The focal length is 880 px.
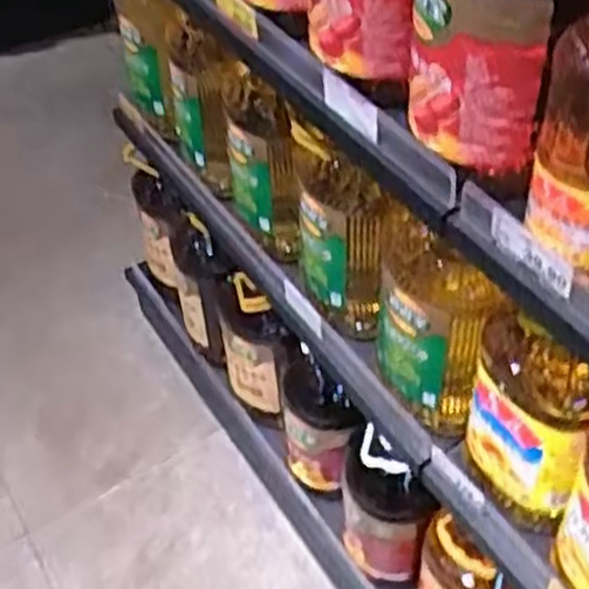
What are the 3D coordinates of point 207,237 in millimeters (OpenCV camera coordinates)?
(-154, -103, 1589)

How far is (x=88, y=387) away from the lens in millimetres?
1943

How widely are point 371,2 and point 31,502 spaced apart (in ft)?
4.546

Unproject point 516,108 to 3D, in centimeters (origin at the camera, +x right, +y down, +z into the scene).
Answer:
(18.3, -15.3, 71.3)

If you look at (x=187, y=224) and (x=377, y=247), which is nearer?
(x=377, y=247)

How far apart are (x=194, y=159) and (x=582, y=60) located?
960 mm

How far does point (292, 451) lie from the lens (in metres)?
1.427

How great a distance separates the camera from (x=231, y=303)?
59.01 inches

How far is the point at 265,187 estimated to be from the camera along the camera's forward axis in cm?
124.3

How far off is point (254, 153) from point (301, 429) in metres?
0.445

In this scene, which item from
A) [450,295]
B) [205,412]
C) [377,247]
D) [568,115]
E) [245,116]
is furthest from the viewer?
[205,412]

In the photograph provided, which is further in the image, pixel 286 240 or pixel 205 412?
pixel 205 412

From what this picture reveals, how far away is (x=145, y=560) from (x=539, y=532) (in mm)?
945

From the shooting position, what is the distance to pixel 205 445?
72.26 inches

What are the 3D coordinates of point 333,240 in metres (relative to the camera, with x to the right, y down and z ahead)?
(0.049, -0.068, 1.115)

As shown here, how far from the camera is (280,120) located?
1.164 meters

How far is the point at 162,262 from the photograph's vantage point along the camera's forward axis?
1.788m

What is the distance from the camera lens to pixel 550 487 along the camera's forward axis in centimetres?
92.1

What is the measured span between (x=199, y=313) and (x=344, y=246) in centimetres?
60.0

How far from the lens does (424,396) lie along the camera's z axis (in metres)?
1.073

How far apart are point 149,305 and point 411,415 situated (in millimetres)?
854

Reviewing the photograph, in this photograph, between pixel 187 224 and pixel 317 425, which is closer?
pixel 317 425

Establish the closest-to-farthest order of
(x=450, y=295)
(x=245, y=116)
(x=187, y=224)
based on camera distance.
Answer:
1. (x=450, y=295)
2. (x=245, y=116)
3. (x=187, y=224)
